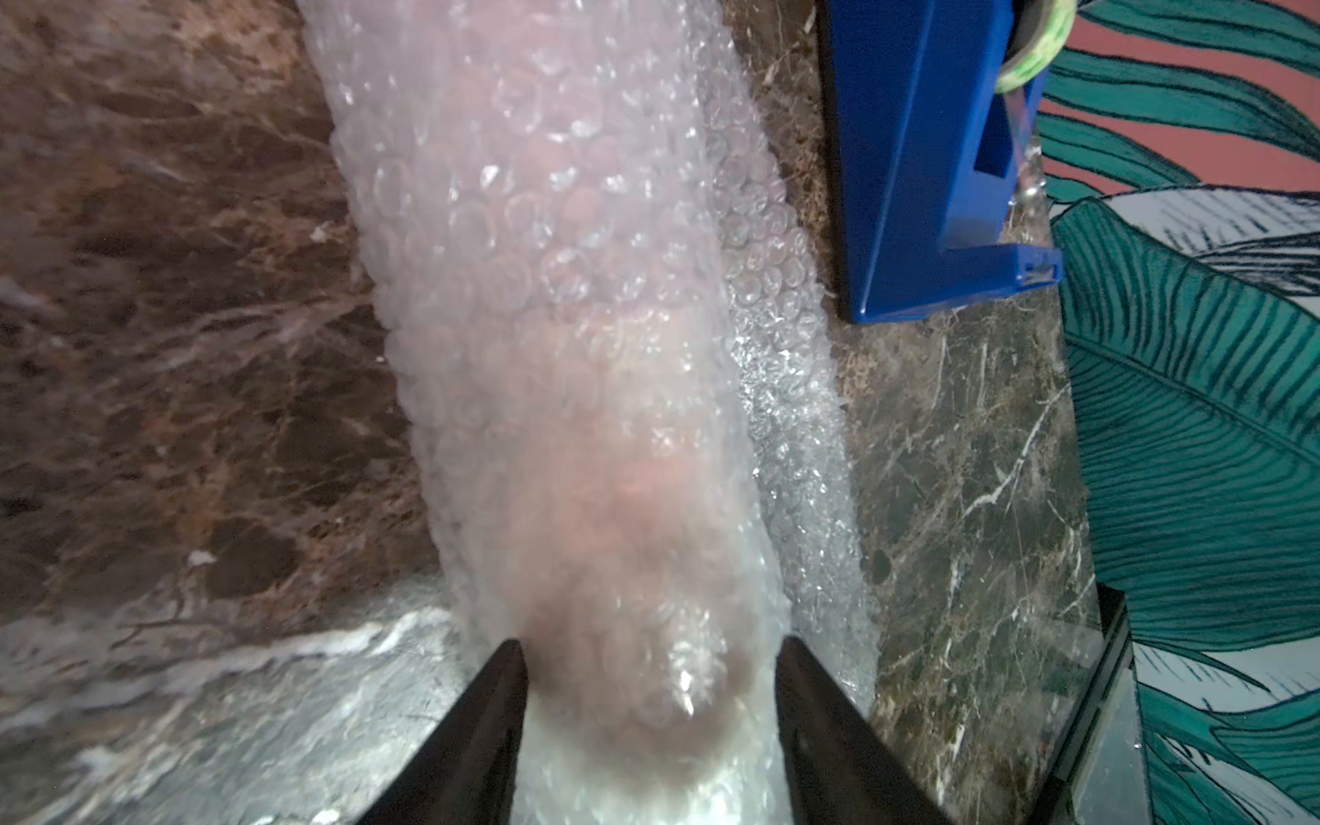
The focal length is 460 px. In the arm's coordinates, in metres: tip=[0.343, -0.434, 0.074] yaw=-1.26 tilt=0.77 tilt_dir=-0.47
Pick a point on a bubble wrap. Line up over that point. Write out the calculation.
Bubble wrap: at (572, 322)
Going straight down, the gripper lands at: (649, 662)
Offset right in the image ≈ -0.016 m
Offset up in the image ≈ 0.065 m
Image right, in the arm's axes = (cos(yaw), sin(yaw)) = (cos(-1.26), sin(-1.26)) = (0.306, -0.952)
Image up, in the arm's axes = (-sin(yaw), cos(yaw)) = (0.952, 0.306)
Move = offset right × image right + offset up × image up = -0.016 × (0.306, -0.952) + 0.065 × (0.952, 0.306) = (0.057, 0.035) m
Goal = tip + move = (0.343, -0.434) + (0.057, 0.035) = (0.400, -0.399) m
Distance to move = √(0.057² + 0.035²) = 0.067 m
Lined up before the move (within 0.02 m)? 0.067 ≥ 0.02, so no
